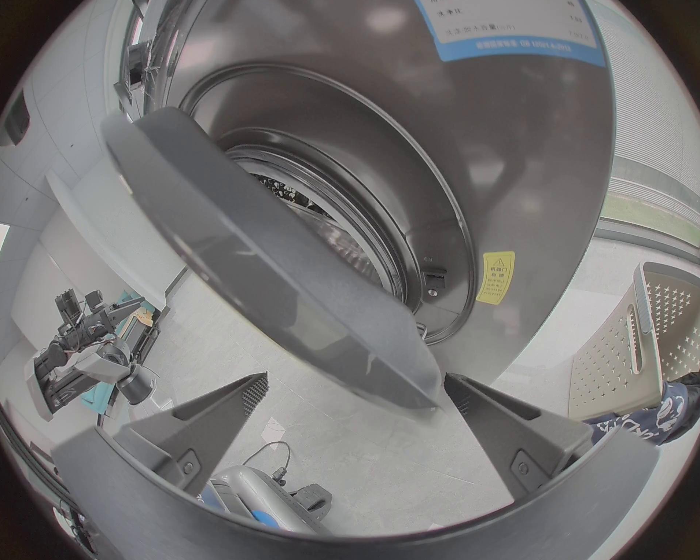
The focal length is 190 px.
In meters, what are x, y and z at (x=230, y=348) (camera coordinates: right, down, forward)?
(-0.693, 0.396, 0.960)

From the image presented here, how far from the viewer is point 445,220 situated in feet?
0.332

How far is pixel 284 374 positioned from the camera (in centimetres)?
70.6

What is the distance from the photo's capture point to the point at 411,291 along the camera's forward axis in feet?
0.598

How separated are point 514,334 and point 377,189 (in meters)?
0.177

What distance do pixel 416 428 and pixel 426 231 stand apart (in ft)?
1.766

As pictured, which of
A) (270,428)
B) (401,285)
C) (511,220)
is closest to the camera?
(511,220)

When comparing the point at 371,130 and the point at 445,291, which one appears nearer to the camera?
the point at 371,130

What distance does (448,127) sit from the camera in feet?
0.198

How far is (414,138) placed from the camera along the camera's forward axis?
0.236 feet

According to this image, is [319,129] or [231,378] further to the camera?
[231,378]

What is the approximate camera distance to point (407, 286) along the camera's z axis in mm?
181

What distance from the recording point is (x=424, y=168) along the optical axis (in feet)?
0.270

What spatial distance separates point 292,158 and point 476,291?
0.553ft

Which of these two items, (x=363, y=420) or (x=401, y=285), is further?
(x=363, y=420)

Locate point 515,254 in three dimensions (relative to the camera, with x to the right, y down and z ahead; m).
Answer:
(0.095, -0.014, 0.088)

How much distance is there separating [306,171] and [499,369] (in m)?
0.331

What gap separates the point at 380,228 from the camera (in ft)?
0.463

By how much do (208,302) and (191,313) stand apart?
0.286 meters

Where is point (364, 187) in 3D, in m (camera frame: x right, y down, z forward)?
(0.009, -0.060, 0.116)

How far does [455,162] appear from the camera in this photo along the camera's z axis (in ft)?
0.234

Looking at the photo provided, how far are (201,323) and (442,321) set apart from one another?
178.0 centimetres

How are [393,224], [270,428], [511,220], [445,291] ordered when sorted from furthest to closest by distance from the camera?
[270,428] > [445,291] > [393,224] > [511,220]
